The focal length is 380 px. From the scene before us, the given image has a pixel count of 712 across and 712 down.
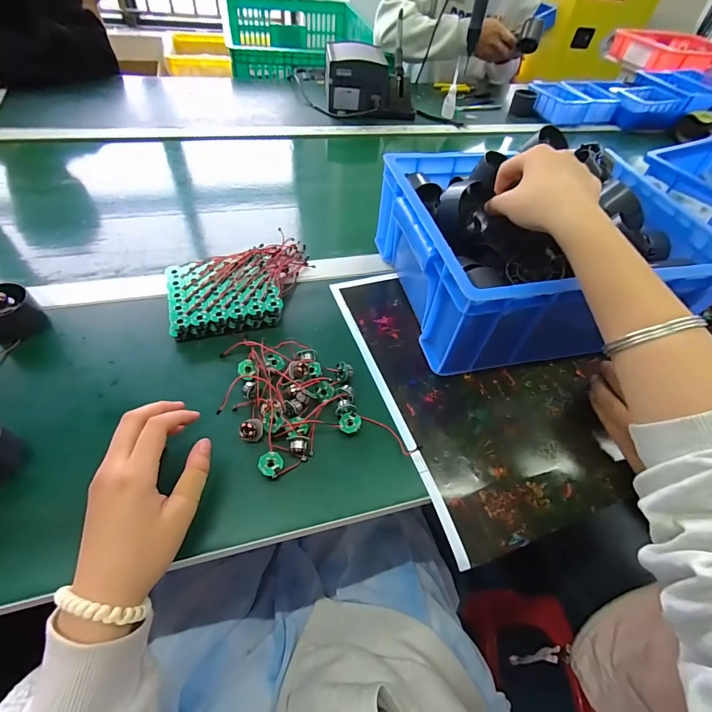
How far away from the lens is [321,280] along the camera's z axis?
0.50m

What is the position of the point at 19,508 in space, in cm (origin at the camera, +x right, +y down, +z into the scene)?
(-27.7, 12.6, 31.1)

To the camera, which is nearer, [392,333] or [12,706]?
[12,706]

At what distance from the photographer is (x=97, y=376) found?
0.38m

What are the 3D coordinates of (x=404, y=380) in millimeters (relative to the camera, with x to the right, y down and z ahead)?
(53, 27, 413)

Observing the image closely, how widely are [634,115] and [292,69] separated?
0.88 metres

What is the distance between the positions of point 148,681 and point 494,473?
31.8 centimetres

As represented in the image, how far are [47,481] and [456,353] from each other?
395 millimetres

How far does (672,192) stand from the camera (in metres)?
0.64

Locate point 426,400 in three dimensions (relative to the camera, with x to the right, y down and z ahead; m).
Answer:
(0.074, 0.046, 0.399)

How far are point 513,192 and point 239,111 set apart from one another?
2.512 ft

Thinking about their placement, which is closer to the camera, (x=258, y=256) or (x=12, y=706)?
(x=12, y=706)

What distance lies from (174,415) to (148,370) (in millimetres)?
124

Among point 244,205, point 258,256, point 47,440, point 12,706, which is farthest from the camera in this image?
point 244,205

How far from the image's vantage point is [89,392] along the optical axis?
369mm

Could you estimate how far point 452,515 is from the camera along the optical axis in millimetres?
333

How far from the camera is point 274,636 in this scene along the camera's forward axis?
456 millimetres

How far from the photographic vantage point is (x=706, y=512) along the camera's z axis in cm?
21.9

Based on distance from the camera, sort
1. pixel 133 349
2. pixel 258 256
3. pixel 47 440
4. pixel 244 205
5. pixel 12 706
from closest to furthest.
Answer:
1. pixel 12 706
2. pixel 47 440
3. pixel 133 349
4. pixel 258 256
5. pixel 244 205

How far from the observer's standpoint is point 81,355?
0.39 m

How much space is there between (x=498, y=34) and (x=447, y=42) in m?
0.13

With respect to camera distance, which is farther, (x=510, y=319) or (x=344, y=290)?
(x=344, y=290)

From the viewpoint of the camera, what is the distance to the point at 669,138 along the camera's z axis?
1.01 metres
